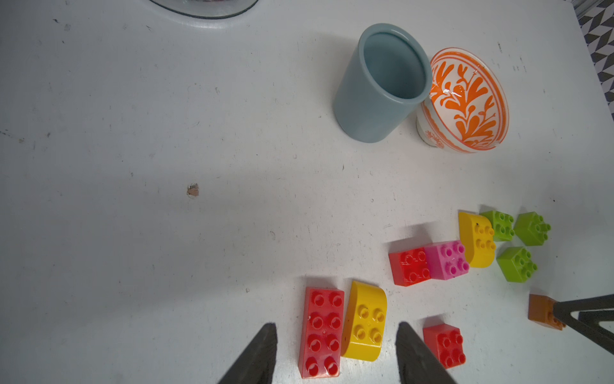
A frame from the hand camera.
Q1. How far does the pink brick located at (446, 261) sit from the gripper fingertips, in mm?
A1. ~166 mm.

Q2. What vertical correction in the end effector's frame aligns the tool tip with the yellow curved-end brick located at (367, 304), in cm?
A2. Down by 7.7 cm.

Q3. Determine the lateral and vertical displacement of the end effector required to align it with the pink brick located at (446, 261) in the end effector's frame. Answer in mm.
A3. Right by 118 mm; down by 53 mm.

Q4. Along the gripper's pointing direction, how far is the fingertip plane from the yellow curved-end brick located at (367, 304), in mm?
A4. ~77 mm.

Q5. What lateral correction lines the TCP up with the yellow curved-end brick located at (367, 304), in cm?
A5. Right by 3.8 cm.

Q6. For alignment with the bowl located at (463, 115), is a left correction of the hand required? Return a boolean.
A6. False

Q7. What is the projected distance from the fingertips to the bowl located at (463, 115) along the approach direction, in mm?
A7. ~241 mm.

